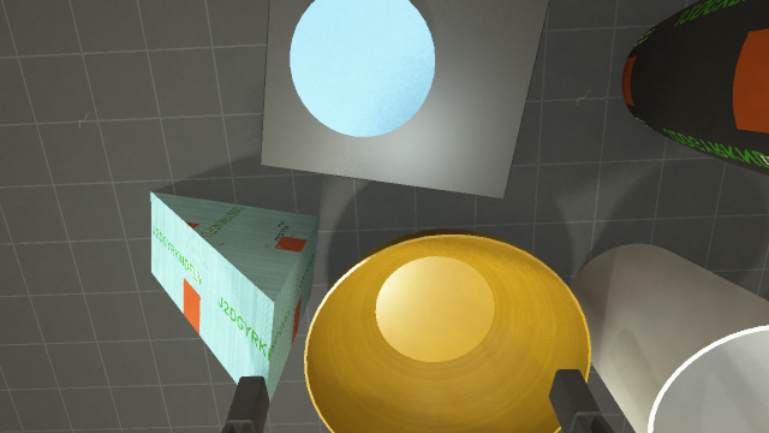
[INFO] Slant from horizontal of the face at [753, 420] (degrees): 87 degrees
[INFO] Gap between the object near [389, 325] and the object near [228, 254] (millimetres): 6 mm
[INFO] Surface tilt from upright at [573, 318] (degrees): 11 degrees
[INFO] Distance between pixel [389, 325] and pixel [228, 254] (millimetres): 104 mm
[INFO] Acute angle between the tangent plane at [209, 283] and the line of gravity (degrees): 44 degrees
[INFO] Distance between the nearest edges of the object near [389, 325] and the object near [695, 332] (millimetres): 7 mm
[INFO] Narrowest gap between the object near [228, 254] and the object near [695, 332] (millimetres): 129 mm
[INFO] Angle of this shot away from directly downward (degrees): 17 degrees
